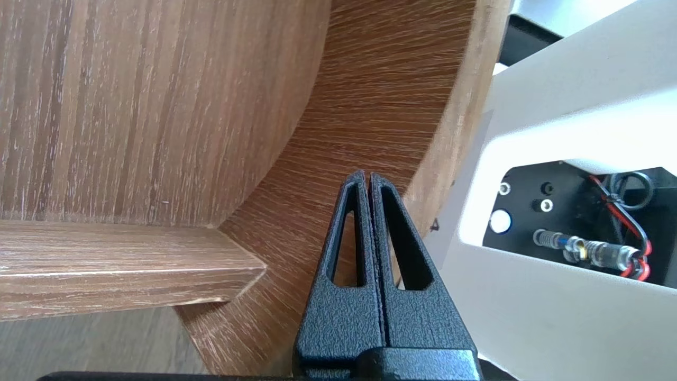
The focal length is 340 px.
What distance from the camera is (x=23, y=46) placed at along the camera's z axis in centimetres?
12.1

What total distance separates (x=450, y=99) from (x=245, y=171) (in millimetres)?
108

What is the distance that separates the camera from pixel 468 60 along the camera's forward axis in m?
0.12

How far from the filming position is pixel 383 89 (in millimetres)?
151

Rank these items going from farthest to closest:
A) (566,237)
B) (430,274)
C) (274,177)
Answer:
(566,237) → (274,177) → (430,274)

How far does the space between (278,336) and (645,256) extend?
1.000 feet

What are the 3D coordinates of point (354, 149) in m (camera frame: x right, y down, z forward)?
(0.007, -0.020, 0.149)

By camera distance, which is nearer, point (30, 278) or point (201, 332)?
point (30, 278)

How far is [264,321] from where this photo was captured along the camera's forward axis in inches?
4.44

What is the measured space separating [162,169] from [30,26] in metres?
0.07

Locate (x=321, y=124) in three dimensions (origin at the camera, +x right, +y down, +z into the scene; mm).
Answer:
(-9, -36, 176)

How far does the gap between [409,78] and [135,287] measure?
0.12 metres

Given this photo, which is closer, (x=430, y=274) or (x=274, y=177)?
(x=430, y=274)

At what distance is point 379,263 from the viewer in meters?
0.09

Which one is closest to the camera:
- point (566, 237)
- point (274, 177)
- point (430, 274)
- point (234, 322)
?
point (430, 274)

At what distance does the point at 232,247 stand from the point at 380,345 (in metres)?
0.10

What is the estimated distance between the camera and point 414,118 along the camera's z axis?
131 mm

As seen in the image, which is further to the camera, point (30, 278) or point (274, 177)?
point (274, 177)

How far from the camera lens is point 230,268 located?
0.12m

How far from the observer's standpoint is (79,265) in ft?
0.33

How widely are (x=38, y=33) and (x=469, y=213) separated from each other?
0.24 metres

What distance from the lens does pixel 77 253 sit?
0.11 meters

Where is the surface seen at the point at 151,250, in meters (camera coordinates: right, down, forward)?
(-0.068, 0.020, 0.125)
